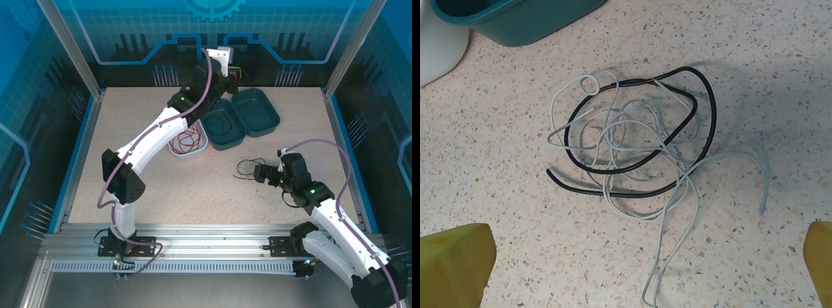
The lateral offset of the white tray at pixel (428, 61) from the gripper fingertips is 8 inches left.
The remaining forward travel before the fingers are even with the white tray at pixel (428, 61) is 8 inches.
